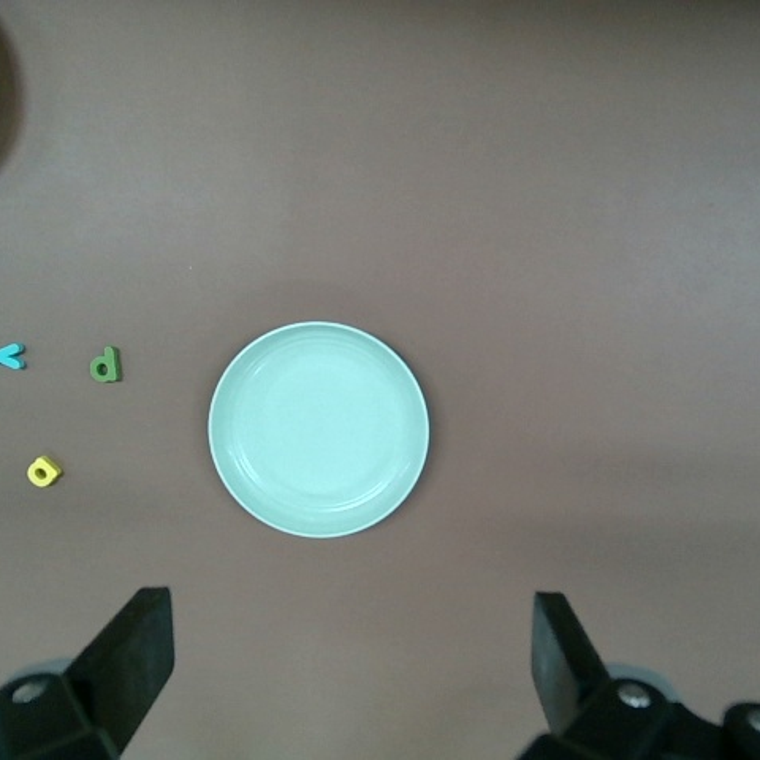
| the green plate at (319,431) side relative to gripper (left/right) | Left. |
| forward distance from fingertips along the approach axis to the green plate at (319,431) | 41cm. |
